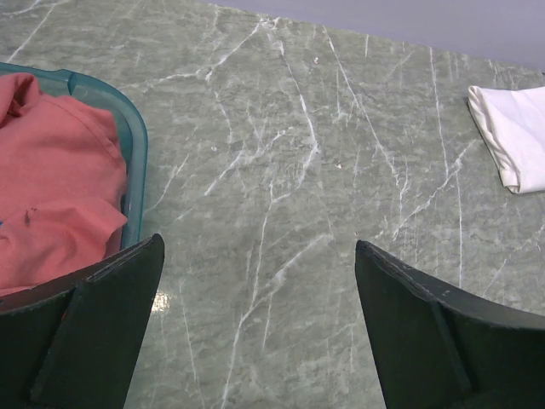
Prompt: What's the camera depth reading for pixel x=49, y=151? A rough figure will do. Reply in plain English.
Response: Roughly 25 cm.

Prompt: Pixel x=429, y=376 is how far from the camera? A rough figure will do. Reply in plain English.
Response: Around 8 cm.

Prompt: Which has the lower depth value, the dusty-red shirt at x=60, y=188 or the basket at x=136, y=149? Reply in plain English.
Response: It looks like the dusty-red shirt is nearer.

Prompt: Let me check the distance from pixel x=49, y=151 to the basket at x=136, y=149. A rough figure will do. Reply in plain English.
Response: Approximately 7 cm.

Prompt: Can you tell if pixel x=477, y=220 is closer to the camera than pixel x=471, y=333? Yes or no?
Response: no

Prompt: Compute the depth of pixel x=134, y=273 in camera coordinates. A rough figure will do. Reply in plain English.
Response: 12 cm from the camera.

